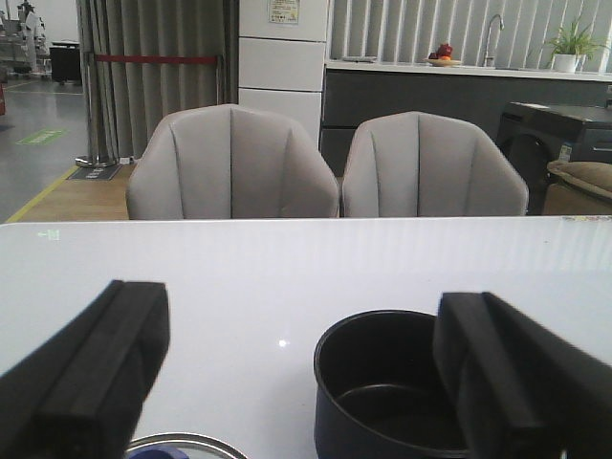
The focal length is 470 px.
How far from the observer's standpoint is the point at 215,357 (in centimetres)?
51.8

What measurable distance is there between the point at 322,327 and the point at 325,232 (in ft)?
1.004

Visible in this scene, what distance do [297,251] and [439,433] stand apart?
40.3cm

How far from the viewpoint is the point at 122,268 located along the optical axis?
69.4cm

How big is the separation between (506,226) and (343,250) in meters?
0.373

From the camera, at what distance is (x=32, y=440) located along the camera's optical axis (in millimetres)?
68

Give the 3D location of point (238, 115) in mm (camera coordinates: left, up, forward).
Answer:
(173, 235, 1186)

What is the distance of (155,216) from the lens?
1043 millimetres

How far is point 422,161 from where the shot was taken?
4.159ft

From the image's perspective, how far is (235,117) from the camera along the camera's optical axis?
118.3 centimetres

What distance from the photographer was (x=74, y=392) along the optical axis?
0.073 meters

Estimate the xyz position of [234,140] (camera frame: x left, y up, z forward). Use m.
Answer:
(0.181, 0.171, 1.177)

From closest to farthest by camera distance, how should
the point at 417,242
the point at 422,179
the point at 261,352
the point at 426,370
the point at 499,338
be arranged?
1. the point at 499,338
2. the point at 426,370
3. the point at 261,352
4. the point at 417,242
5. the point at 422,179

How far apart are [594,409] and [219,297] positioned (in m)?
0.596

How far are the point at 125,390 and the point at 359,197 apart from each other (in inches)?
42.52

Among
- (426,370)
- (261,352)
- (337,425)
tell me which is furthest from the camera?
(261,352)

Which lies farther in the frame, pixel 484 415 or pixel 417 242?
pixel 417 242

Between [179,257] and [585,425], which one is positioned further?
[179,257]

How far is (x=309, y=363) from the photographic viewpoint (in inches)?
20.23

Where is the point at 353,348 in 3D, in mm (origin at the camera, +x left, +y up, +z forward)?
(-45, -137, 458)

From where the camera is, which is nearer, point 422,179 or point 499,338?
point 499,338

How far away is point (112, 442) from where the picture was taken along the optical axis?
7.8 centimetres

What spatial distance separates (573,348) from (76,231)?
0.843 meters
